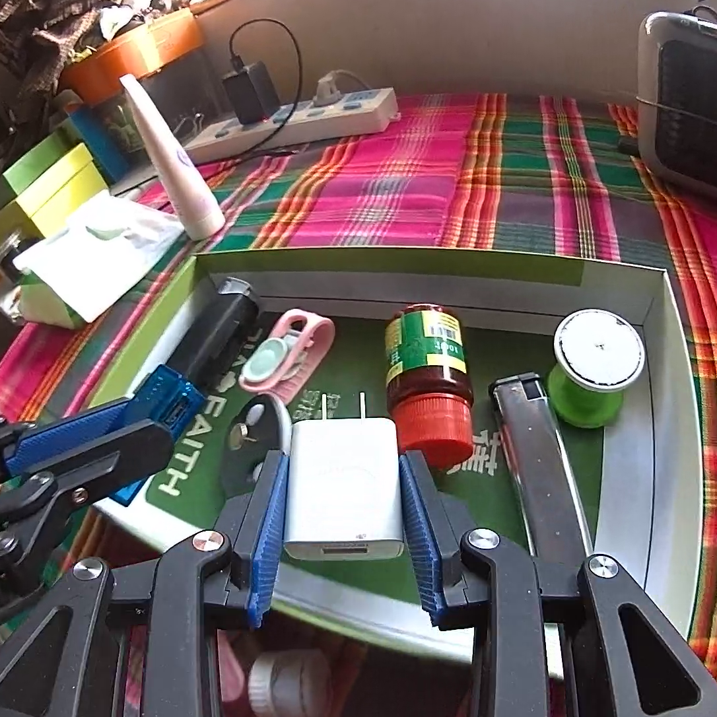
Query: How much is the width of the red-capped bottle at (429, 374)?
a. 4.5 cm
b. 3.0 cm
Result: b
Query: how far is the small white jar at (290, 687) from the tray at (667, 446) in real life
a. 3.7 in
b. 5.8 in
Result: b
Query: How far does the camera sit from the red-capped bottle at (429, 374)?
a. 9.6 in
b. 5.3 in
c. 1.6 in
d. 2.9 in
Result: b
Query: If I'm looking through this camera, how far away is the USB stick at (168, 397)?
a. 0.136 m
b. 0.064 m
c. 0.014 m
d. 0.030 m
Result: a
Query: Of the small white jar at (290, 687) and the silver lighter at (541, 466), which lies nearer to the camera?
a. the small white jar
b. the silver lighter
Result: a
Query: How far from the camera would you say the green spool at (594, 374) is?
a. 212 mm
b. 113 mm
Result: b
